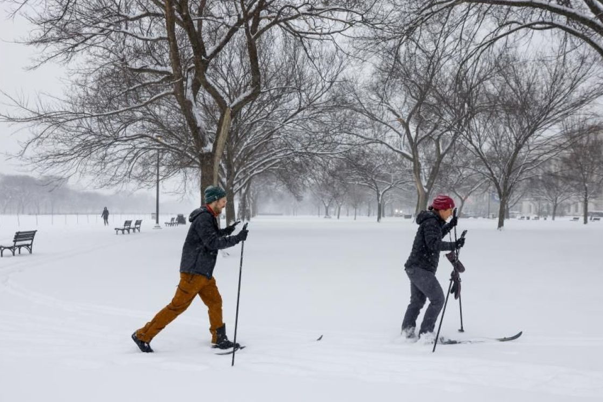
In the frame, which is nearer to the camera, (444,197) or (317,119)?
(444,197)

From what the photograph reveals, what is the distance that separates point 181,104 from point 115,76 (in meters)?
2.79

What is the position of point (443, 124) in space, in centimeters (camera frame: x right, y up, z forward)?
(803, 435, 2310)

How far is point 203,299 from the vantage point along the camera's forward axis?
475 cm

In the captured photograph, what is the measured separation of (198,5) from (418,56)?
7.46 m

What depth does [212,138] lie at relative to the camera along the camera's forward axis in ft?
60.1

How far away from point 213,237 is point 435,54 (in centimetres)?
655

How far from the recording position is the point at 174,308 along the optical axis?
444cm

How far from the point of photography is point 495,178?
956 inches

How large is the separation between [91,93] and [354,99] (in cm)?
1446

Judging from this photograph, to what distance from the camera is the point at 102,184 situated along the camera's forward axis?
1870cm

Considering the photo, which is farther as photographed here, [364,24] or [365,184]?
[365,184]

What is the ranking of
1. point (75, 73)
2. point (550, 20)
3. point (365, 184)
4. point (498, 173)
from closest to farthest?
point (550, 20)
point (75, 73)
point (498, 173)
point (365, 184)

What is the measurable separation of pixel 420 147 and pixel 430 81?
24.0m

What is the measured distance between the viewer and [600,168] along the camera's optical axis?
3458 centimetres

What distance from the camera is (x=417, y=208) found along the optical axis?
28.2m

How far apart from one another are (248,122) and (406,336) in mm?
16842

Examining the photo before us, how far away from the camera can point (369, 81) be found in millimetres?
25538

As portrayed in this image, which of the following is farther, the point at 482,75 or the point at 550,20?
the point at 482,75

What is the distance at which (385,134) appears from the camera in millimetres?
30435

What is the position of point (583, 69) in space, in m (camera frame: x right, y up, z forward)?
(14.38, 6.70, 20.52)

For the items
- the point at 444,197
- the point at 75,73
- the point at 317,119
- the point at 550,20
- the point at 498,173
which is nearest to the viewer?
the point at 444,197

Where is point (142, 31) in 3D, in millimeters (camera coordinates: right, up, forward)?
(-5220, 5552, 13651)
